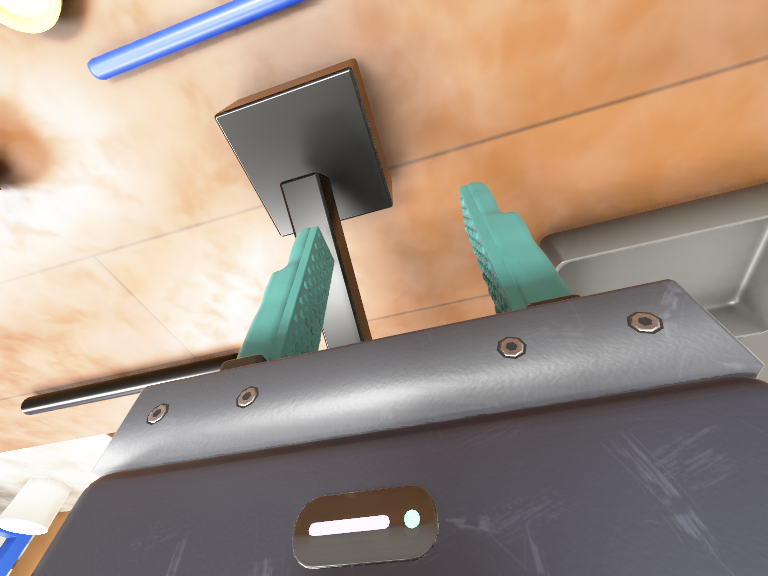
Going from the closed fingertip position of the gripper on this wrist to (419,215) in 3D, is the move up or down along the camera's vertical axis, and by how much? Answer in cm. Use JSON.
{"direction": "up", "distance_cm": 3.0}

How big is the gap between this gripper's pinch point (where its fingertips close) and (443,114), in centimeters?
11.7

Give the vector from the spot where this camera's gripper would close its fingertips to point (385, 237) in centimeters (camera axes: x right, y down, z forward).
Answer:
(-0.2, -1.4, 13.1)

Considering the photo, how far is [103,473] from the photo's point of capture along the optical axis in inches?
2.55

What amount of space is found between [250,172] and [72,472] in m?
3.38

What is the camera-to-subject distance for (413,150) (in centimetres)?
23.7

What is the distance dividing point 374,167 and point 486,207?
0.339ft

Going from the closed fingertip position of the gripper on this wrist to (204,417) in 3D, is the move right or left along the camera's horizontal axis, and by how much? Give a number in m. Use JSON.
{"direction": "left", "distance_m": 0.038}

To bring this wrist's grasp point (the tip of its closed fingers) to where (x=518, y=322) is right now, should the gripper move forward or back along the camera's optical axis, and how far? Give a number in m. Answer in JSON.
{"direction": "back", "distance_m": 0.088}

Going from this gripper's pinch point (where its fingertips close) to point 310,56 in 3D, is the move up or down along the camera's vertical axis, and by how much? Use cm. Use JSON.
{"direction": "up", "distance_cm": 10.9}

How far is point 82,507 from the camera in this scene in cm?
5.8

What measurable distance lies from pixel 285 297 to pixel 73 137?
0.24 meters

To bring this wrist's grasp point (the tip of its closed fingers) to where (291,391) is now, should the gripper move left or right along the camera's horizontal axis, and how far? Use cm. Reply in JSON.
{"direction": "left", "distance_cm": 2.1}

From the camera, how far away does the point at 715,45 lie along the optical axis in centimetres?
20.0

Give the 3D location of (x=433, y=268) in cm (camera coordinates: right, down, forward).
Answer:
(4.3, -1.7, 30.1)

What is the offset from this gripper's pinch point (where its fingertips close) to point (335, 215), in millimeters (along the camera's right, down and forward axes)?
(-30, -13, 40)

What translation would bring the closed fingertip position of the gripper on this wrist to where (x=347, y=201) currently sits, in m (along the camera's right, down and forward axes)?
(-0.027, -0.028, 0.068)

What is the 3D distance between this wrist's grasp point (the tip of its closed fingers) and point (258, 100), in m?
0.10

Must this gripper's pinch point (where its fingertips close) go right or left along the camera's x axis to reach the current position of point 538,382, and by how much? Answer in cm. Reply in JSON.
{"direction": "right", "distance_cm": 2.0}

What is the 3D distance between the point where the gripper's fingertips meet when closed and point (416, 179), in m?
0.11
